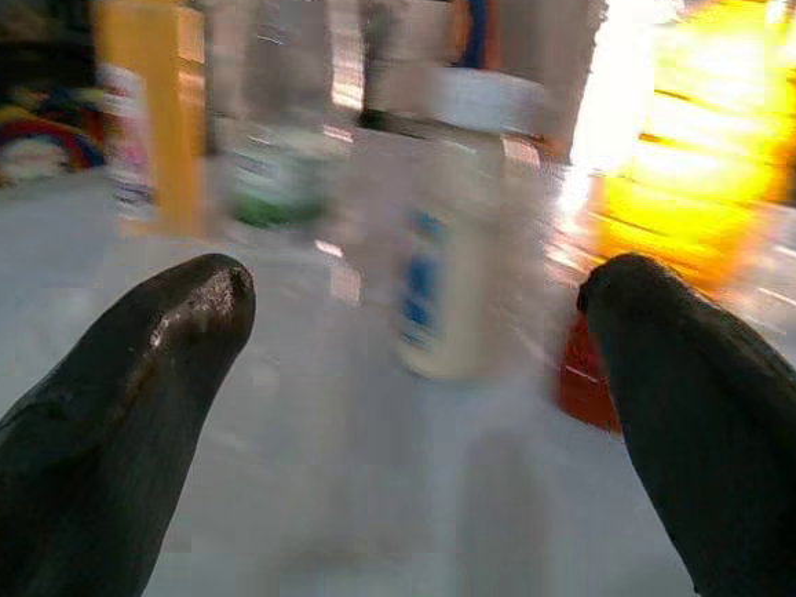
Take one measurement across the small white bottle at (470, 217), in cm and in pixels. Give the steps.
Physical size ≈ 14.5 cm
Edges: (449, 380), (489, 72)
Size in pixels = √((489 − 449)² + (380 − 72)²) = 311 px
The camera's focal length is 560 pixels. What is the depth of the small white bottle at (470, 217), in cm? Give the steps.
Depth = focal length × physical size / size in pixels = 560 × 14.5 / 311 = 26.1 cm
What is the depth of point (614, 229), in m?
0.241
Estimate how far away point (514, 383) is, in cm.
27.6
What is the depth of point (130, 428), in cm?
6.2
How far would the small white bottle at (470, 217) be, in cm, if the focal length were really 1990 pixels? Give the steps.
Depth = focal length × physical size / size in pixels = 1990 × 14.5 / 311 = 92.8 cm
